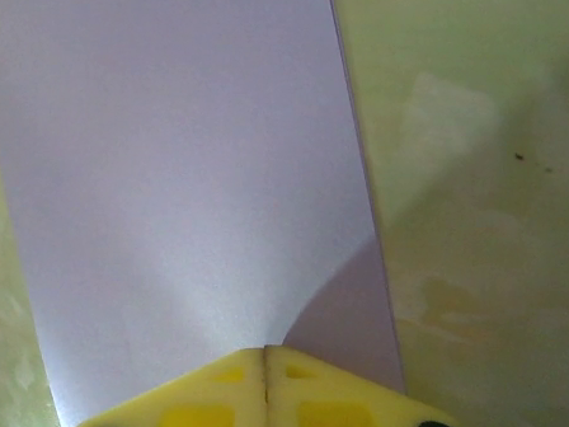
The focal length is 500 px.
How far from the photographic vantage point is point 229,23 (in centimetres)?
7.9

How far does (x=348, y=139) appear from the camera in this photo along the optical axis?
7.5cm

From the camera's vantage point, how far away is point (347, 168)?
3.01 inches

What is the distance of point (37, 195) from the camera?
12.1 cm

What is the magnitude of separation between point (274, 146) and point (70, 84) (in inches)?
2.04

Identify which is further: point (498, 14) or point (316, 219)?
point (316, 219)

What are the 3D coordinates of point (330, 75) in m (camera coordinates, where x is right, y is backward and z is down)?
(0.007, -0.073, -0.021)

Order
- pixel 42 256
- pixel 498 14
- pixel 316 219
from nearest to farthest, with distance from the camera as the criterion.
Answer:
pixel 498 14 < pixel 316 219 < pixel 42 256

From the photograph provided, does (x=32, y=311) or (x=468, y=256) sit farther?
(x=32, y=311)

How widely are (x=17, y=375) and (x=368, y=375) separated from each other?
122mm

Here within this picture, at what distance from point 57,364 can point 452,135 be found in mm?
125

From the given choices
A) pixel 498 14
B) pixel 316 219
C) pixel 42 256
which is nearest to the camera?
pixel 498 14

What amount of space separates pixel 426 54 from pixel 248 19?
0.095ft

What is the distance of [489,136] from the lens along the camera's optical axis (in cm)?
6.5

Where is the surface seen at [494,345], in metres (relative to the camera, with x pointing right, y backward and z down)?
(0.030, -0.074, 0.019)

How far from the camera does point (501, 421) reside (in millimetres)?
77

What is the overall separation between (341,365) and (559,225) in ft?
0.14

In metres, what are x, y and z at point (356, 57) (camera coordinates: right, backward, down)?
(0.010, -0.071, -0.022)

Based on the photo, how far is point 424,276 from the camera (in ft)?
0.25

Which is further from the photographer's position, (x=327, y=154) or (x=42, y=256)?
(x=42, y=256)

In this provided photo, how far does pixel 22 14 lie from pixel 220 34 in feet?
0.18

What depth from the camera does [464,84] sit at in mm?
65

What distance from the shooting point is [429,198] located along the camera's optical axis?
0.07 meters
